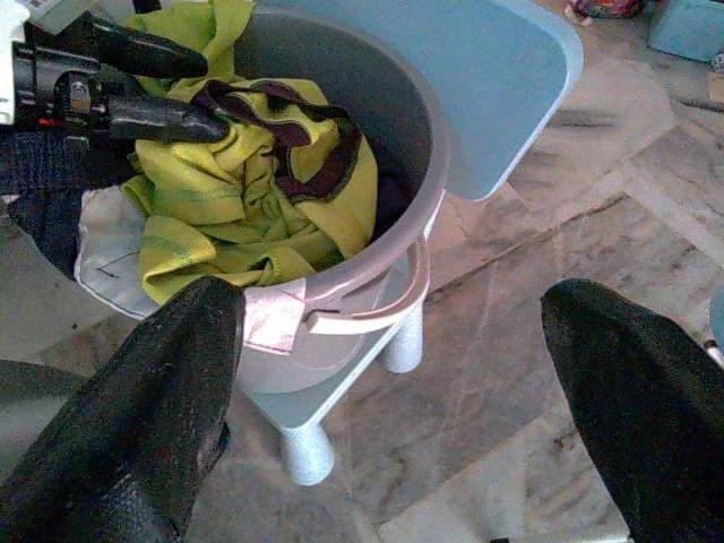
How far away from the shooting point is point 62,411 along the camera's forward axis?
6.2 centimetres

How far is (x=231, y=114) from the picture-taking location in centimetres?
30.7

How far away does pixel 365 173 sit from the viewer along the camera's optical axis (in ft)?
1.235

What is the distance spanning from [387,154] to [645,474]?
0.398 meters

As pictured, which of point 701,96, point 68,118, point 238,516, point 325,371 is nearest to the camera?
point 68,118

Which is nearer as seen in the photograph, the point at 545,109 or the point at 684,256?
the point at 545,109

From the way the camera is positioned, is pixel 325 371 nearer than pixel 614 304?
No

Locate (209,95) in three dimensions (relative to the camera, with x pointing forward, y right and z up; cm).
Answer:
(30.1, -10.1, 11.5)

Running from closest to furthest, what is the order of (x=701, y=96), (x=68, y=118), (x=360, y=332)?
(x=68, y=118) → (x=360, y=332) → (x=701, y=96)

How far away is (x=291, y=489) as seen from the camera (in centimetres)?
75.2

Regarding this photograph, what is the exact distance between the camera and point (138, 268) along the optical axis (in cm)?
27.5

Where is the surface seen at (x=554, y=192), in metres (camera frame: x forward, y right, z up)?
(1.114, 0.473, 0.184)

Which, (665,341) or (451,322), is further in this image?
(451,322)

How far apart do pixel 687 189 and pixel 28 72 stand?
134.7 centimetres

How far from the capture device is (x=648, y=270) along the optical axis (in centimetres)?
100.9

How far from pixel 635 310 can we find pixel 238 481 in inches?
31.63

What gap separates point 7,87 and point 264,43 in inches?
10.72

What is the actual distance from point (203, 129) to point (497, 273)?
803 mm

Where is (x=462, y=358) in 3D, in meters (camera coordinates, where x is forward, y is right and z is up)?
(0.883, 0.194, -0.175)

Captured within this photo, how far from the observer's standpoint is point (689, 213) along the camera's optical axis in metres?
1.100

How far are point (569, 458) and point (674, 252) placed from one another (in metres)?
0.565

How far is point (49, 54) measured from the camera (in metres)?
0.240

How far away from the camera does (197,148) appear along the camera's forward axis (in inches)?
12.27
